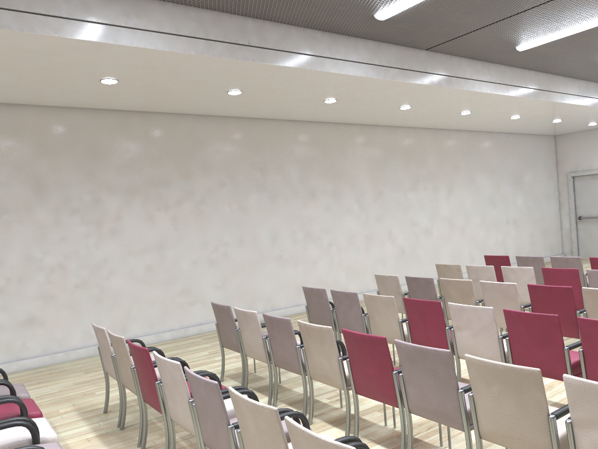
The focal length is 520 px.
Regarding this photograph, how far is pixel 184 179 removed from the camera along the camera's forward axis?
8.22m

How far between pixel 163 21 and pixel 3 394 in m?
3.70

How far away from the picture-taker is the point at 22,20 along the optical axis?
14.7ft

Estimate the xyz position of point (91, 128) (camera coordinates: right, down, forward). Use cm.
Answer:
(-298, -138, 743)

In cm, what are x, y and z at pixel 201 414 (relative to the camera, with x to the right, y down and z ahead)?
(-57, 111, 303)

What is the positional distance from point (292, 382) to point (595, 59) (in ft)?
24.5

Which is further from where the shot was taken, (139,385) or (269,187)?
(269,187)

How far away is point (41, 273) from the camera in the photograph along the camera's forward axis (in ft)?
22.9

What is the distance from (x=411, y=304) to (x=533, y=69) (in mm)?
6231

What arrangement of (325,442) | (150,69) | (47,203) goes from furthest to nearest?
(47,203)
(150,69)
(325,442)

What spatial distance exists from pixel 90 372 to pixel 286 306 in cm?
369

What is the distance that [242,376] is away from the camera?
209 inches

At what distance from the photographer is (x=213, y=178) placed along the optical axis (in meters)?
8.51

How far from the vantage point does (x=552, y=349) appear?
12.5 feet

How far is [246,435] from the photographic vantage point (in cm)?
260

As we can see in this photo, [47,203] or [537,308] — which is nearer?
[537,308]

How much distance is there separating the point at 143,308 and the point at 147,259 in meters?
0.74

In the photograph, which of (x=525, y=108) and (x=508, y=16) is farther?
(x=525, y=108)

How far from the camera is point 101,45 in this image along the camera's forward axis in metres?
4.92

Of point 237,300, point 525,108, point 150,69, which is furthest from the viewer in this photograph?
point 525,108

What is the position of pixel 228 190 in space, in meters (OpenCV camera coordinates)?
(-1.19, -0.57, 8.66)

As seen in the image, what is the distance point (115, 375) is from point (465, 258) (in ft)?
31.1

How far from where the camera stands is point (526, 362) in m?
4.03
